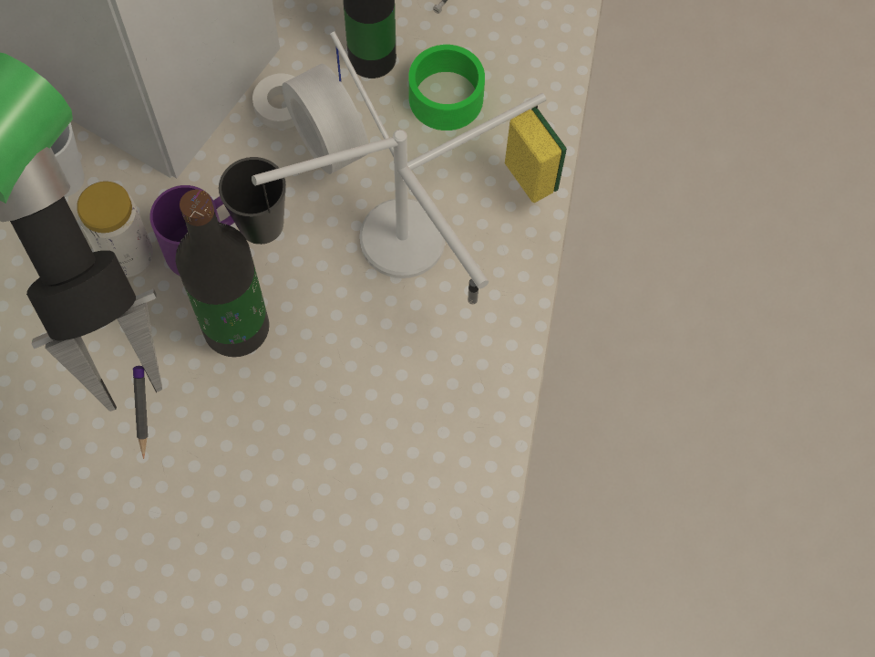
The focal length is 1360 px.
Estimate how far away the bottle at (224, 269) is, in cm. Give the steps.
True size ≈ 7.2 cm
Opposite edges: (184, 285), (252, 259)
Size in the image = √((252 − 184)² + (285 − 259)²) = 73 px
Depth = focal length × true size ÷ size in the image = 1360 × 7.2 ÷ 73 = 134.1 cm
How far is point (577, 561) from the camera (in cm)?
226.9
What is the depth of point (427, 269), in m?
1.571
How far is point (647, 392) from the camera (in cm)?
238.4
